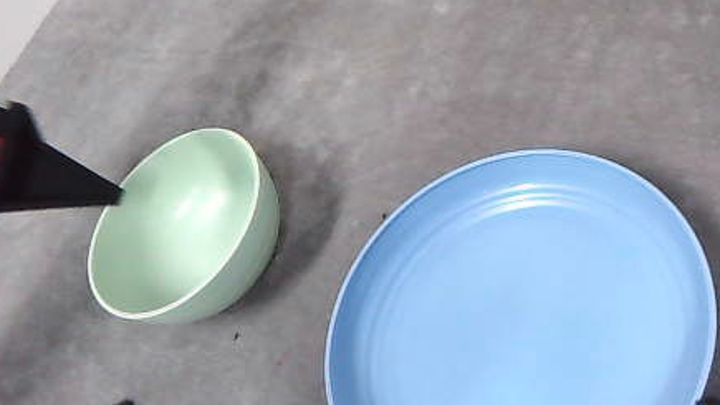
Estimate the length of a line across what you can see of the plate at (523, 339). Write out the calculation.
Real span ~ 19.0 cm
Opposite edges: (326, 343), (714, 343)
Apparent span = 714 - 326 = 388 px
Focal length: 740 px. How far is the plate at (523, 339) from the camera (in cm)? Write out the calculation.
Distance = focal length * real span / apparent span = 740 * 19.0 / 388 = 36.2 cm
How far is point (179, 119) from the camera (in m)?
0.604
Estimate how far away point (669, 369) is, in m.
0.334
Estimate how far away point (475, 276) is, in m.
0.404
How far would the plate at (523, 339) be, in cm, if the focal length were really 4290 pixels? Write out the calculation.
Distance = focal length * real span / apparent span = 4290 * 19.0 / 388 = 210.1 cm
